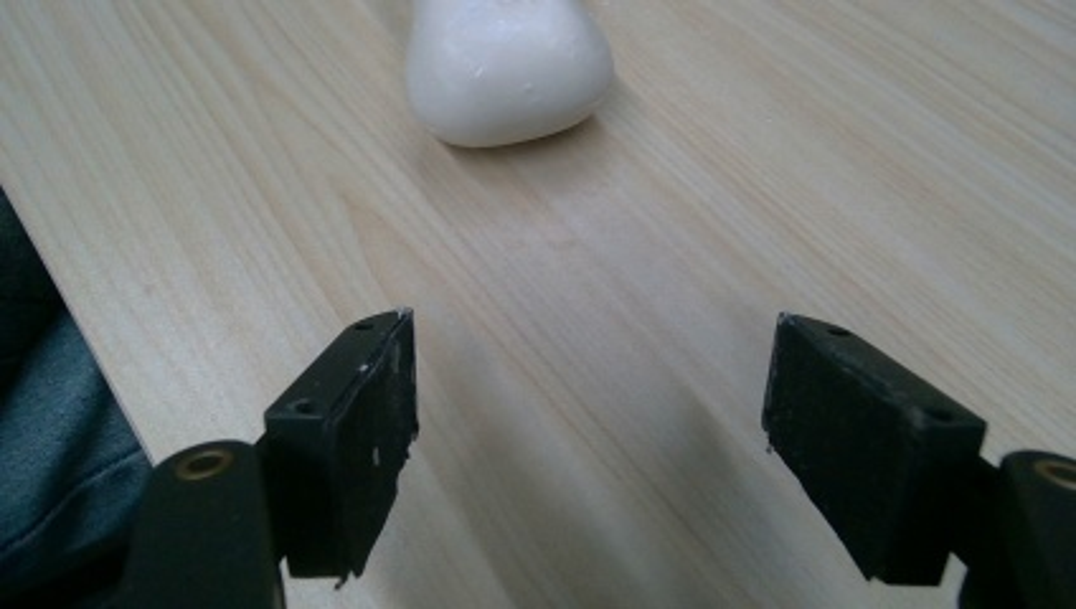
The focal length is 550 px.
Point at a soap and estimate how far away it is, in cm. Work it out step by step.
Position in the image: (508, 67)
Edges: (404, 73), (612, 73)
Apparent span = 612 − 404 = 208 px
True span ≈ 5.0 cm
Distance from the camera = focal length × true span / apparent span = 550 × 5.0 / 208 = 13.2 cm
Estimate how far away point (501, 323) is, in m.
0.132
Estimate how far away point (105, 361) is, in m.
0.128
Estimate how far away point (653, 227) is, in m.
0.142
